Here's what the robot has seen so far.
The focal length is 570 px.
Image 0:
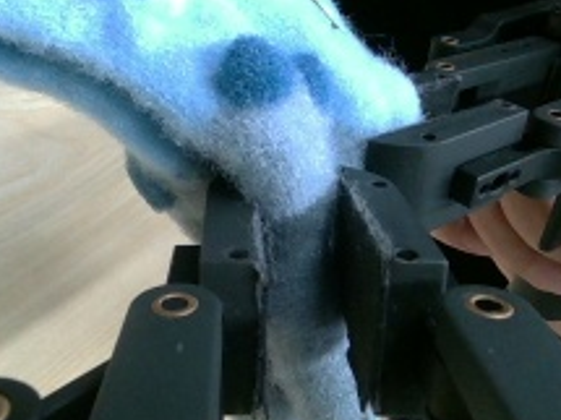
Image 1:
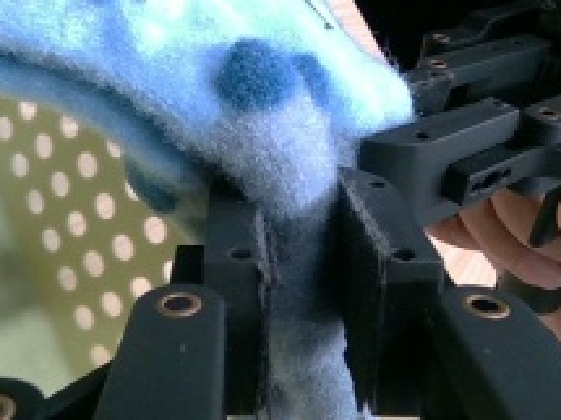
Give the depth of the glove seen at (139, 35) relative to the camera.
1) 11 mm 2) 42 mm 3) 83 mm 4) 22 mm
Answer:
3
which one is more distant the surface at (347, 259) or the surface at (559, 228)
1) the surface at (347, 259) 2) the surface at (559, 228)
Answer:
2
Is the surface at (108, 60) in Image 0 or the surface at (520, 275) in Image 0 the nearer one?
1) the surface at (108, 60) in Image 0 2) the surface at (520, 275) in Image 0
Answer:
1
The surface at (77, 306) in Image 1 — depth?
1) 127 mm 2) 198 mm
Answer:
2
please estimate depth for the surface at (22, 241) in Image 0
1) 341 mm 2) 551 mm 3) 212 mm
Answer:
3
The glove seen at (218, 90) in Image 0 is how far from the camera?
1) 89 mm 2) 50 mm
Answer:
1
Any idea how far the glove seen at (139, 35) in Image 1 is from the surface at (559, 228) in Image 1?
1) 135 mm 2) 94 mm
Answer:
1
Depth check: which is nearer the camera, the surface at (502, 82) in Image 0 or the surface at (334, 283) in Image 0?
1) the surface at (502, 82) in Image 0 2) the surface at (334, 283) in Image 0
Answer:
2
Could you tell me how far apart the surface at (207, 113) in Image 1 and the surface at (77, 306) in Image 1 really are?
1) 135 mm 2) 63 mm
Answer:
1
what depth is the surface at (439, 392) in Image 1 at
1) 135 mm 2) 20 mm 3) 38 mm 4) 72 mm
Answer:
4
